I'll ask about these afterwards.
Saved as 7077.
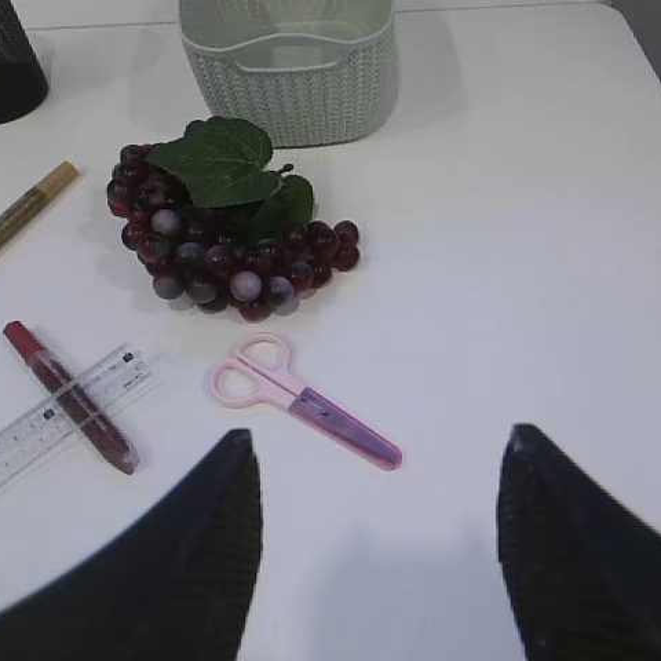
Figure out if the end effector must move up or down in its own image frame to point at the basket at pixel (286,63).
up
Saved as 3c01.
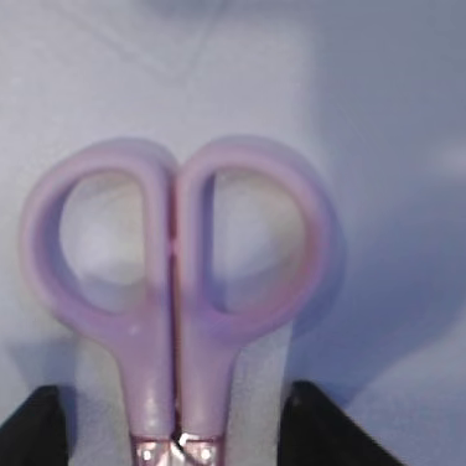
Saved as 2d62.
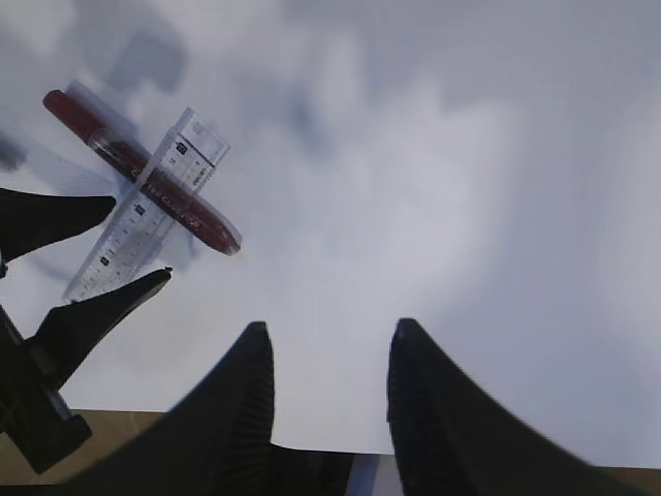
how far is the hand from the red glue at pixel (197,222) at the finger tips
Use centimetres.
17.0 centimetres
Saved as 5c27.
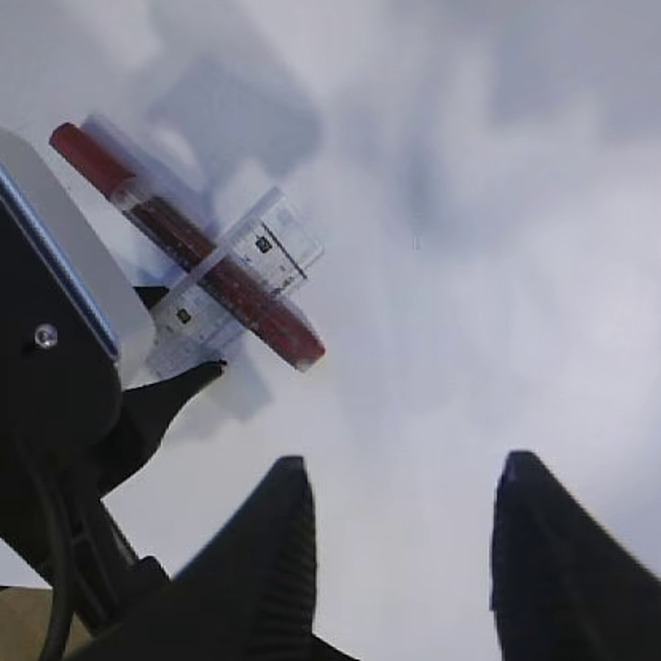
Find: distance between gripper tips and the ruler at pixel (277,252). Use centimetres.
17.3 centimetres
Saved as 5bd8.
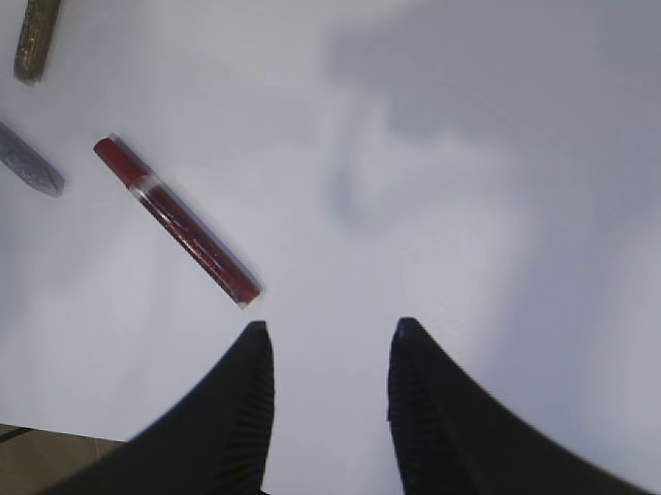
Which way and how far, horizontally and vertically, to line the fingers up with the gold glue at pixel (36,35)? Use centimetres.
16.8 centimetres to the left / 5.2 centimetres up
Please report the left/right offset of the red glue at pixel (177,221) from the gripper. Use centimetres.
8.4 centimetres to the left
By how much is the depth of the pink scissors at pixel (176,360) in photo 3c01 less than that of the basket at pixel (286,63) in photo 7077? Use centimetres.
34.3 centimetres
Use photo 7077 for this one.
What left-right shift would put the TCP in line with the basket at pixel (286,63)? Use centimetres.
5.2 centimetres to the left
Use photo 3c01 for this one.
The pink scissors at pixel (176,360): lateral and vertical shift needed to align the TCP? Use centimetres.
0.1 centimetres to the right / 1.2 centimetres up
